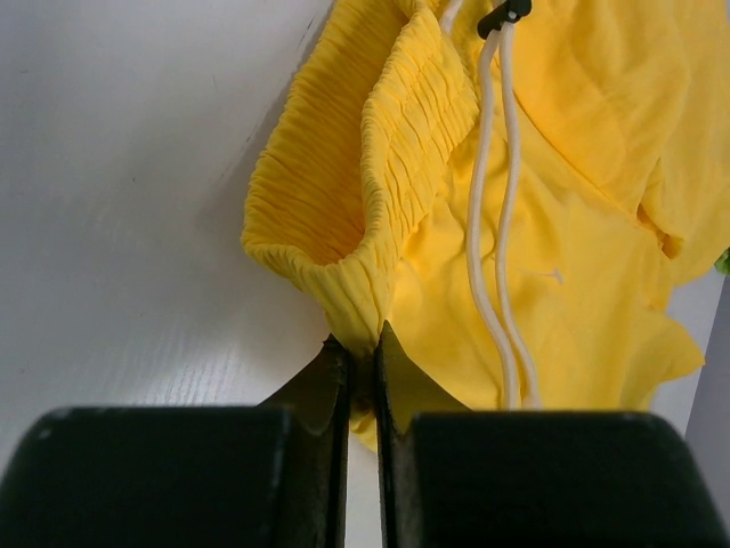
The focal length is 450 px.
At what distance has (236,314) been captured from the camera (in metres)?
0.147

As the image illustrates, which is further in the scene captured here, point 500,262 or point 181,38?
point 500,262

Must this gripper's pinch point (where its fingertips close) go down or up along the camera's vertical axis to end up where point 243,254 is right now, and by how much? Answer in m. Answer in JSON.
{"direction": "up", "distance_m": 0.025}

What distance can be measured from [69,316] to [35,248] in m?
0.019

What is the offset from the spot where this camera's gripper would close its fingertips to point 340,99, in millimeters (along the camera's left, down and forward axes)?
(8, -81, 10)

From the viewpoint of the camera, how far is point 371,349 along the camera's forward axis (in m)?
0.115

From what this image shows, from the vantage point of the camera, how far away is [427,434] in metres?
0.033

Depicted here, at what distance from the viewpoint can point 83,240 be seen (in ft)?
0.378

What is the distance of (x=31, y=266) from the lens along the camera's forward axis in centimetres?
10.9

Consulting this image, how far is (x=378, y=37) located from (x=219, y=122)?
0.075 metres

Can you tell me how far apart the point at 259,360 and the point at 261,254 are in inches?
1.91

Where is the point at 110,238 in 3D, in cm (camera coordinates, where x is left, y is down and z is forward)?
(7.0, -1.0, 11.9)

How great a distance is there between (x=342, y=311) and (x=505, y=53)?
15.8 cm

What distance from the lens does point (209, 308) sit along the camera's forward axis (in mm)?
140

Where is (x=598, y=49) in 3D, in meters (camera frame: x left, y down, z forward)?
(-0.130, -0.127, 0.246)

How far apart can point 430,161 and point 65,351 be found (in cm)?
14.3

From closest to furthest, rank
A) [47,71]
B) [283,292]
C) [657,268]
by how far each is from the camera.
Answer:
[47,71]
[283,292]
[657,268]

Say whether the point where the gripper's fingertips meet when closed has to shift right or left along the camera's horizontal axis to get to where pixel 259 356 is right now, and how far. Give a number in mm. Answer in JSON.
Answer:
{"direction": "left", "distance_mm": 36}

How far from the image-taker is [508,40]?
0.199m

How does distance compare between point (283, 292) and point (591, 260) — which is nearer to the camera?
point (283, 292)

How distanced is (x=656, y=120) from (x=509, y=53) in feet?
0.455

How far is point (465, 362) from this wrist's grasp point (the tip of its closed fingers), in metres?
0.088

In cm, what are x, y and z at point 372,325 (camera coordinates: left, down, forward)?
(-0.1, 1.3, 11.8)

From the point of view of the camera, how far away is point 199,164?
132 mm

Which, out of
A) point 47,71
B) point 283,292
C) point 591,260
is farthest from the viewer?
point 591,260

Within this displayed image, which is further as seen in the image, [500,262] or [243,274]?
[500,262]

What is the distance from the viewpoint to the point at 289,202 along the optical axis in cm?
14.6
